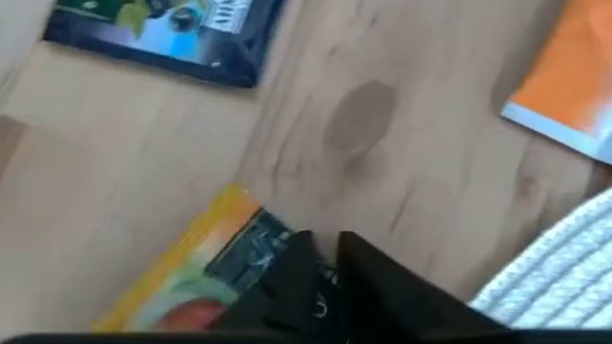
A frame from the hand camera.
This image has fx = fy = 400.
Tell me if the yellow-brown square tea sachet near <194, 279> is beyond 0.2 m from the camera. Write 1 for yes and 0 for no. 0
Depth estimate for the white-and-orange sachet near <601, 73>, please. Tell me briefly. From where the picture was taken, the white-and-orange sachet near <601, 73> is about 0.100 m away.
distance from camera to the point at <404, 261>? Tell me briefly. In camera coordinates, the point at <404, 261> has a depth of 0.093 m.
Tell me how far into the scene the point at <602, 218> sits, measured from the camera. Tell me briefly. The distance between the lens and the point at <602, 218> is 0.092 m.
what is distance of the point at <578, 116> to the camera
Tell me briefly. The point at <578, 116> lies at roughly 0.098 m from the camera.
